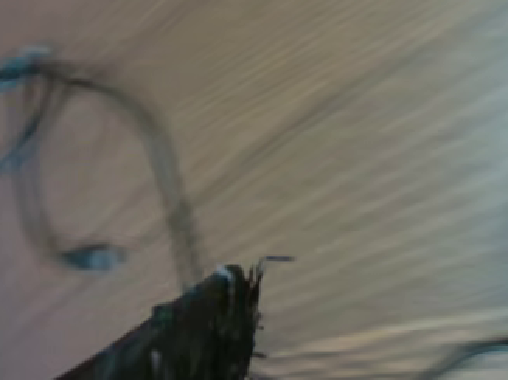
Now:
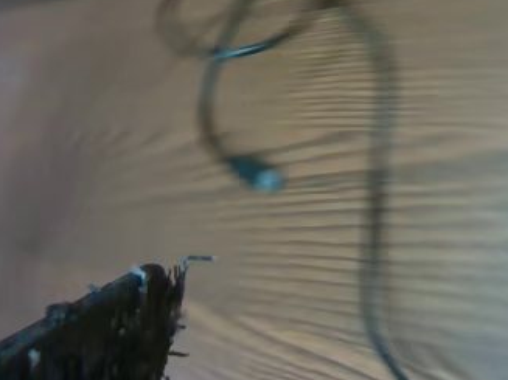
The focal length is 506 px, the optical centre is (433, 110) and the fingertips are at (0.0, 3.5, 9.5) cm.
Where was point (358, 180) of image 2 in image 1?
[166, 223]
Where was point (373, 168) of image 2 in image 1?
[169, 210]
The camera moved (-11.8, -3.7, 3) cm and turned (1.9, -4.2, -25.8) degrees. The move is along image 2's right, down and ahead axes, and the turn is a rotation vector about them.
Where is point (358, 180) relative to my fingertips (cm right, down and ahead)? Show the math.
Match in image 1: (166, 223)
Lens distortion: small
With the camera's turn undone = (166, 223) rotated by (-1.9, 4.2, 25.8) degrees = (185, 120)
Disparity in x = 185 - 358 = -173 px
Pixels from centre = 185 - 433 = -248 px
Depth = (focal length * move right - pixels from centre * move ahead) / disparity = (506 * (-11.8) - (-248) * 3) / (-173) = (-5970.8 - (-744)) / (-173) = -5226.8 / (-173) = 30.2 cm
Right of the camera = (x - centre x) * depth / focal length = (358 - 433) * 30.2 / 506 = -4.5 cm
Down from the camera = (y - centre y) * depth / focal length = (180 - 110) * 30.2 / 506 = 4.2 cm
From the fingertips = (right, down, depth) - fingertips = (-4.5, 4.2, 30.2) - (0.0, 3.5, 9.5) = (-4.5, 0.7, 20.7) cm
Between the fingers? no
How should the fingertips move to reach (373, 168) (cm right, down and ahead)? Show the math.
Match in image 1: (169, 210)
Lens distortion: small
With the camera's turn undone = (169, 210) rotated by (-1.9, 4.2, 25.8) degrees = (193, 110)
Disparity in x = 193 - 373 = -180 px
Pixels from centre = 193 - 433 = -240 px
Depth = (focal length * move right - pixels from centre * move ahead) / disparity = (506 * (-11.8) - (-240) * 3) / (-180) = (-5970.8 - (-720)) / (-180) = -5250.8 / (-180) = 29.2 cm
Right of the camera = (x - centre x) * depth / focal length = (373 - 433) * 29.2 / 506 = -3.5 cm
Down from the camera = (y - centre y) * depth / focal length = (168 - 110) * 29.2 / 506 = 3.3 cm
From the fingertips = (right, down, depth) - fingertips = (-3.5, 3.3, 29.2) - (0.0, 3.5, 9.5) = (-3.5, -0.2, 19.7) cm
Between the fingers? no
